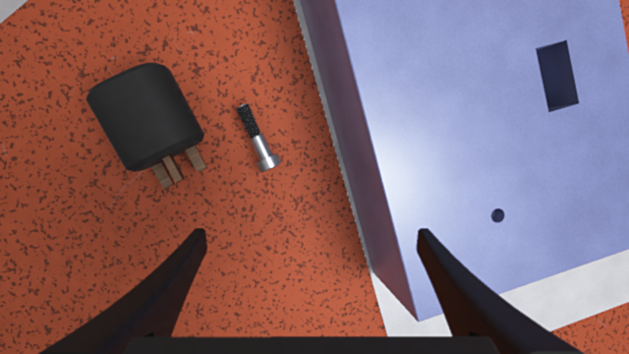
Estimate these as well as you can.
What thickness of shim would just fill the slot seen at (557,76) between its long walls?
About 0.7in.
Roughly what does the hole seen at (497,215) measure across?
About 0.3in.
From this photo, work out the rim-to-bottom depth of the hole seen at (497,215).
About 0.3in.
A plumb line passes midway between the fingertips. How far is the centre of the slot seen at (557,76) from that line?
About 5.7in.
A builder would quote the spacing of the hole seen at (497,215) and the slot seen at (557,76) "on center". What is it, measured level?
About 2.9in.
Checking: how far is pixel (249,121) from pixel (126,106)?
About 2.8in.
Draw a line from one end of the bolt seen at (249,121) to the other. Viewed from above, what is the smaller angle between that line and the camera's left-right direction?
About 65 deg.
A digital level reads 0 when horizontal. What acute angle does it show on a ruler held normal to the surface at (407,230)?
About 90 deg.
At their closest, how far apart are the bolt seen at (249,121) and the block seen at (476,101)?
About 1.6in.
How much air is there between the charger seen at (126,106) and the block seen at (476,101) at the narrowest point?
About 3.1in.
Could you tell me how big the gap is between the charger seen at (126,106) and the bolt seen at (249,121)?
About 0.9in.
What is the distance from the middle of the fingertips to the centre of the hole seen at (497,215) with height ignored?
About 3.9in.
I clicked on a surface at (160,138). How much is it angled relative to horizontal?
About 1 deg.
